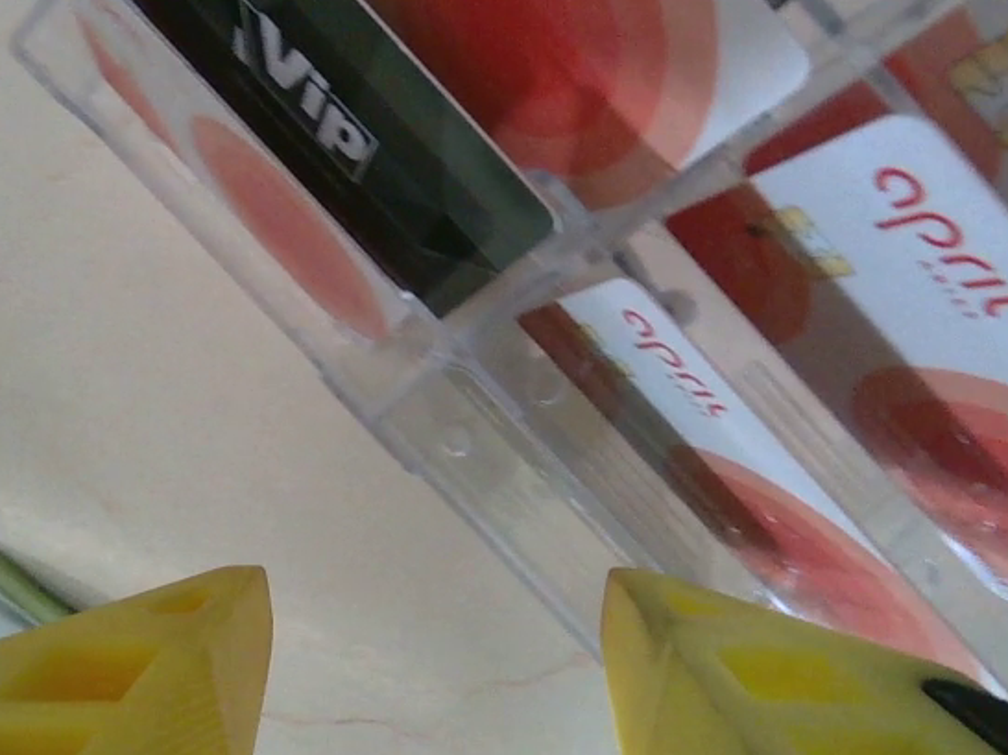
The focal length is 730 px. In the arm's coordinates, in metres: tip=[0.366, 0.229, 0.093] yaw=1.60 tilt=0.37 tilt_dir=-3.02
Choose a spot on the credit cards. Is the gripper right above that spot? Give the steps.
Credit cards: at (578, 26)
Going straight down, the gripper lands at: (447, 455)
Gap right in the image: about 0.016 m
Gap up in the image: about 0.072 m
Image right, in the arm's axes = (cos(yaw), sin(yaw)) = (cos(1.60), sin(1.60)) = (-0.029, 1.000)
Image up, in the arm's axes = (-sin(yaw), cos(yaw)) = (-1.000, -0.029)
Move = gap right * image right + gap up * image up = 0.016 * (-0.029, 1.000) + 0.072 * (-1.000, -0.029) = (-0.072, 0.014) m
Target = tip + move = (0.366, 0.229) + (-0.072, 0.014) = (0.294, 0.243) m
Distance to move = sqrt((-0.072)^2 + 0.014^2) = 0.073 m
Lined up (within 0.02 m)? 0.073 >= 0.02, so no
